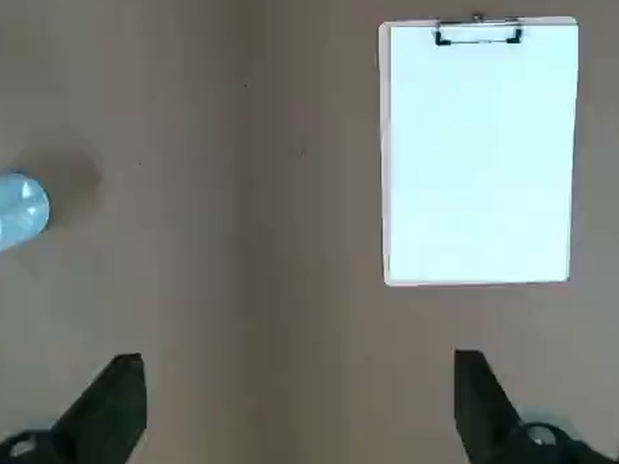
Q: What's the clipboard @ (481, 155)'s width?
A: Around 22.2 cm
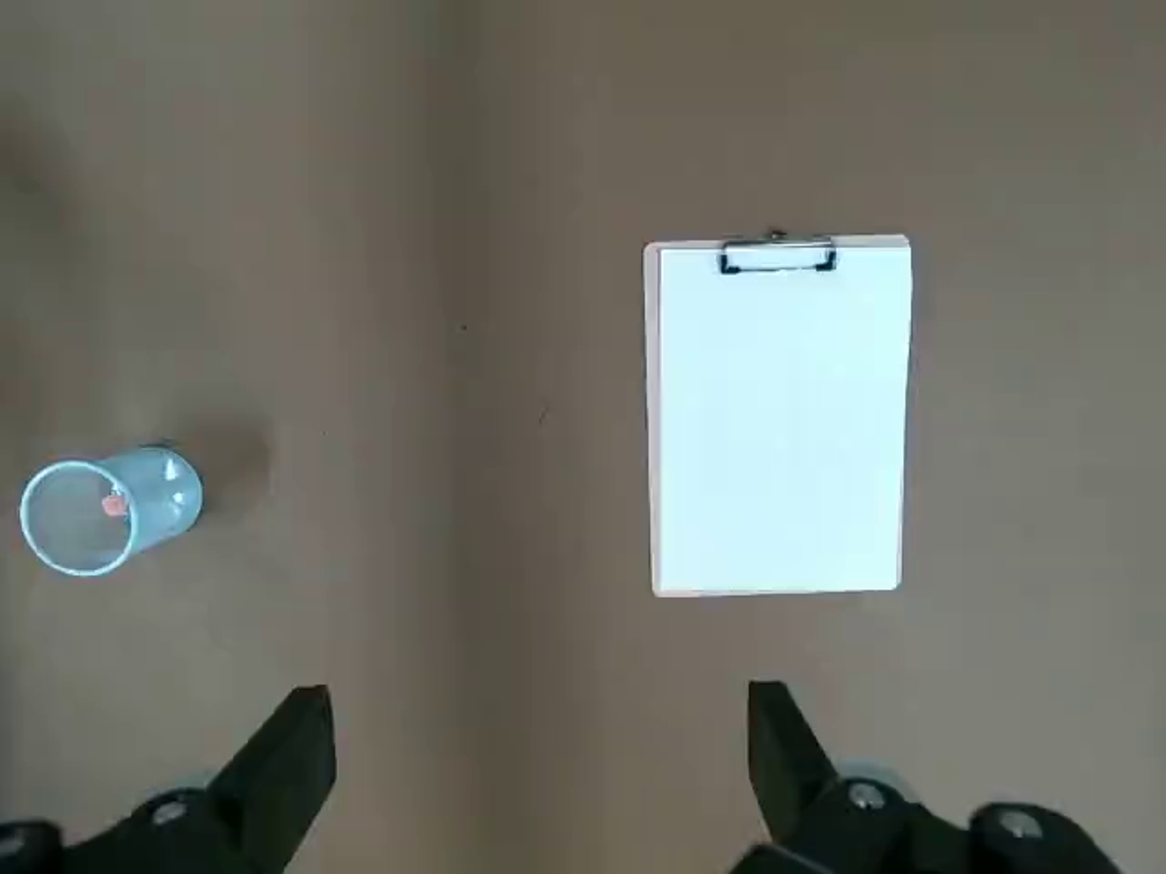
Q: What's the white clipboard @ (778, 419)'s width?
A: Around 22.3 cm
